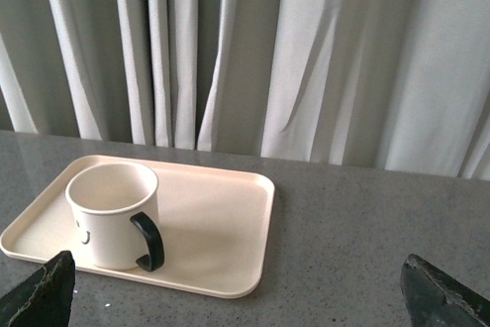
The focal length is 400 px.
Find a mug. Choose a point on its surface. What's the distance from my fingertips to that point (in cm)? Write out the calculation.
Where the fingertips would meet: at (237, 264), depth ≈ 10.0 cm
Mug: at (112, 196), depth ≈ 46.8 cm
Ahead = object depth − fingertip depth = 46.8 − 10.0 = 36.8 cm
Right of the fingertips ≈ -11.9 cm
Down from the fingertips ≈ 0.2 cm
Straight-line distance = √(ahead² + right² + down²) = √(36.8² + (-11.9)² + 0.2²) = 38.7 cm
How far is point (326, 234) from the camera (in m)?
0.483
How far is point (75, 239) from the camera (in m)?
0.474
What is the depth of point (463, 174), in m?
0.577
